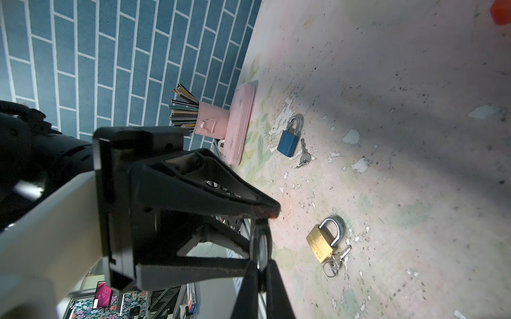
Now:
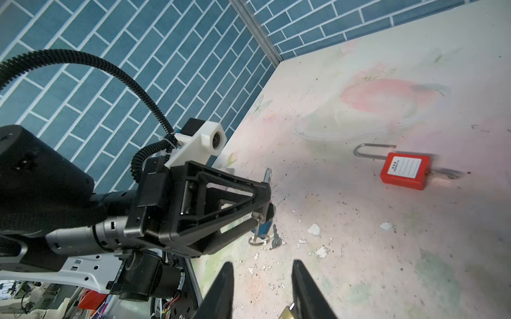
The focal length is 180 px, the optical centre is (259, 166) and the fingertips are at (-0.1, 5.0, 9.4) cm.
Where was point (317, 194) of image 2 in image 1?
[358, 86]
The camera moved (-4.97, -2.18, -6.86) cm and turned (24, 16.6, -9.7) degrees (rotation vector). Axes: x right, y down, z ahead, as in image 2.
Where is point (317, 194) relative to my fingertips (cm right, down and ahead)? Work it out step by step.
Same point in image 1: (358, 86)
Lens distortion: small
With the camera's turn undone = (358, 86) rotated by (-24, -16.6, 9.7) degrees = (297, 181)
Parallax in x = 297 - 317 = -20 px
Pixels from centre = 297 - 259 = 38 px
Depth = (focal length × move right - pixels from centre × move ahead) / parallax = (180 × (-4.97) - 38 × (-6.86)) / (-20) = (-894.6 - (-260.68)) / (-20) = -633.92 / (-20) = 31.7 cm
Right of the camera ≈ 10.2 cm
Down from the camera ≈ 4.6 cm
From the fingertips = (right, down, depth) - fingertips = (10.2, 4.6, 31.7) - (-0.1, 5.0, 9.4) = (10.3, -0.4, 22.3) cm
Is that point where the fingertips would close? no
